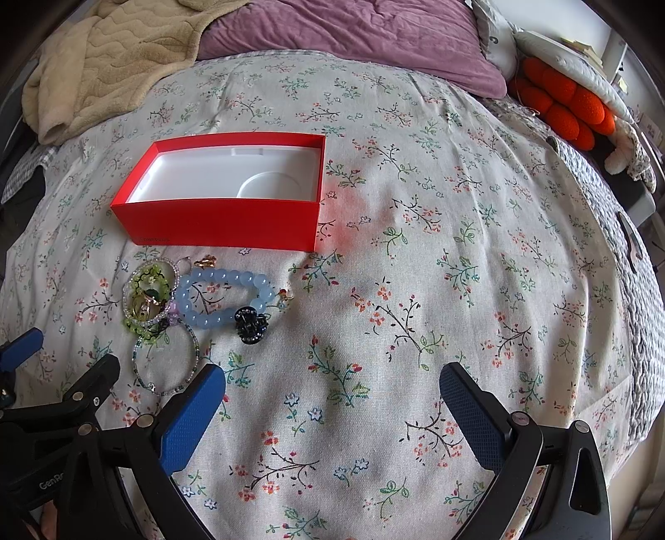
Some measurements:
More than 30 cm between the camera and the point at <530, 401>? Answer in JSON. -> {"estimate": false}
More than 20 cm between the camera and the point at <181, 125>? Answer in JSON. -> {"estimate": true}
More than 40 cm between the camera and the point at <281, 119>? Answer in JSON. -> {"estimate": false}
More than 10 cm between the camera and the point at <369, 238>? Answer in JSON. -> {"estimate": true}
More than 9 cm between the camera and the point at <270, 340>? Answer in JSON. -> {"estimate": true}
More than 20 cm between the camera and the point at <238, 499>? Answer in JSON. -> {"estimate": false}
